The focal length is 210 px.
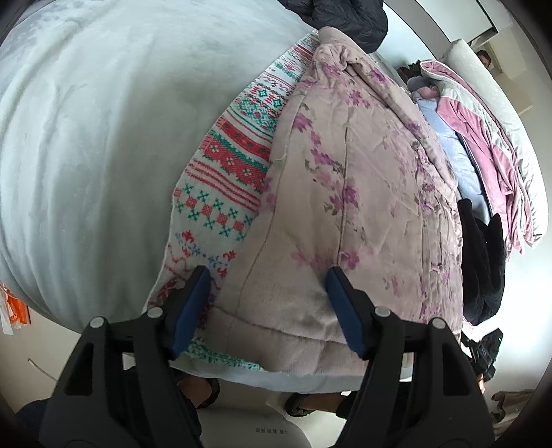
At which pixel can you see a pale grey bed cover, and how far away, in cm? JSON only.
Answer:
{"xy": [103, 138], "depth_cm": 10.1}

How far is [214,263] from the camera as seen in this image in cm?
11.7

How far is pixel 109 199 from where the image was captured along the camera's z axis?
0.318 feet

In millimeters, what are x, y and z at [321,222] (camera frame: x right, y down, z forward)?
(35, 2, 135)

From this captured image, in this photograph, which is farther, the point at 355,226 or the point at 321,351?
the point at 355,226

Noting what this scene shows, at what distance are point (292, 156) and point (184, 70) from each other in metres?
0.14

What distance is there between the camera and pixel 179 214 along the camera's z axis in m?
0.12

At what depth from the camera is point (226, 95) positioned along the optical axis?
0.17 m

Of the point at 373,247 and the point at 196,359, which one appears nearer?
the point at 196,359

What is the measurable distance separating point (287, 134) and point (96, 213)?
0.14 meters

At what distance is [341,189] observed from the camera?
15.6 cm

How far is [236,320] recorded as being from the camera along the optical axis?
0.10m

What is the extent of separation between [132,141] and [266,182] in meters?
0.10

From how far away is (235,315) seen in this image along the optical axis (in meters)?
0.10

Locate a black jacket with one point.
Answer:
(344, 17)

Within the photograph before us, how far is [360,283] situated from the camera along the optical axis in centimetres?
13.6

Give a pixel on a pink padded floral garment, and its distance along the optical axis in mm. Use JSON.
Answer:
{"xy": [352, 193], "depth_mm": 161}

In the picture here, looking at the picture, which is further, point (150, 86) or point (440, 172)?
point (440, 172)

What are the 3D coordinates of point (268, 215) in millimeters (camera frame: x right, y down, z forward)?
(1, -2, 121)

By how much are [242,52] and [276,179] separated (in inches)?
7.81
